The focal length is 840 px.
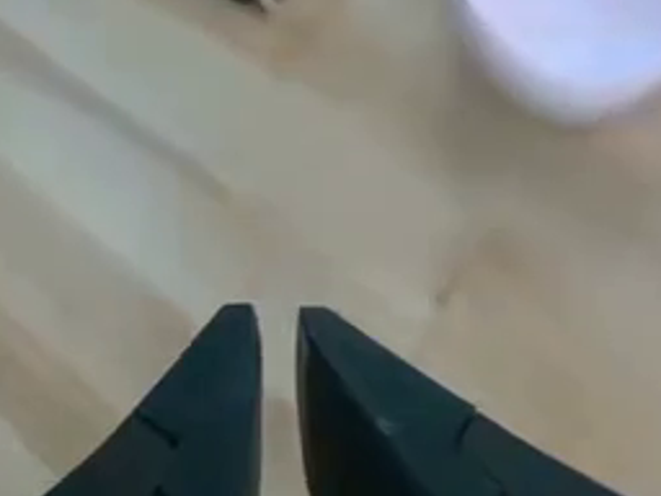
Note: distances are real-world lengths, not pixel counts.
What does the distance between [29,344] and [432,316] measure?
0.156m

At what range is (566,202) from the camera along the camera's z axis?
0.278 metres

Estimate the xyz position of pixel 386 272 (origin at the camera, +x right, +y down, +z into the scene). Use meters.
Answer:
(0.017, 0.008, 0.289)

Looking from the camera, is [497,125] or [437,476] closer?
[437,476]

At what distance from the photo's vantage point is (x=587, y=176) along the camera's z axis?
0.278 m

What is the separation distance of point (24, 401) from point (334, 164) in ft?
0.493

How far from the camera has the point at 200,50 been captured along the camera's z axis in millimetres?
323

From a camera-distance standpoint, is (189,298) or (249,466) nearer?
(249,466)

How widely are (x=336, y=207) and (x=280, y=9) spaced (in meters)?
0.083

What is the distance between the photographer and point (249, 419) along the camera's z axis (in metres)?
0.075

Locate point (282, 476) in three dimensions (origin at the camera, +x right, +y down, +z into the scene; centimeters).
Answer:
(-1.7, 7.6, 28.5)

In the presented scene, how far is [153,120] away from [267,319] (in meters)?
0.093

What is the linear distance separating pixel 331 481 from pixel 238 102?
242 millimetres

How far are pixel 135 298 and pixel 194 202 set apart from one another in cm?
4.2

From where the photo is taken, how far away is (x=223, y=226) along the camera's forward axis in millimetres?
307

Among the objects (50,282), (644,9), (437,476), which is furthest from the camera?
(50,282)

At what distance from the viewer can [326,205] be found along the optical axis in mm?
299

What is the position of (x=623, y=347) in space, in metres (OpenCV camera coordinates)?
(0.086, 0.029, 0.266)

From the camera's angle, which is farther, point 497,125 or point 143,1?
point 143,1

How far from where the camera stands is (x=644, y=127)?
27.6cm

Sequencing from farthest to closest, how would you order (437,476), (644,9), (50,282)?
(50,282) → (644,9) → (437,476)

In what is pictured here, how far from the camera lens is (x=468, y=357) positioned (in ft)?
0.908

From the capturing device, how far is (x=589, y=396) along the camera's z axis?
0.873 feet
